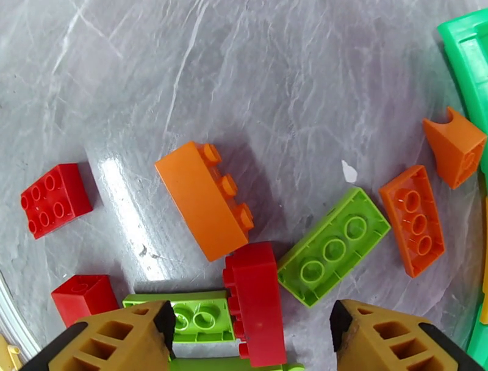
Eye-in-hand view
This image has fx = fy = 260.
If a banner gradually covered the image from the top down, which of the light green lego at x=354, y=226 or the small red lego at x=85, y=295 would be hidden first?
The light green lego

If the camera swivels sideways, in which direction, right or left, is the light green lego at x=354, y=226 lost before it is ever centred?
Left

If the light green lego at x=354, y=226 tows the orange brick at x=219, y=223 behind it, which way is the pair heading in the image, right or left?
Right

If I tell a helper to swap the orange brick at x=219, y=223 with the small red lego at x=85, y=295, in which direction would they carry the orange brick at x=219, y=223 across the image, left or right?
Left

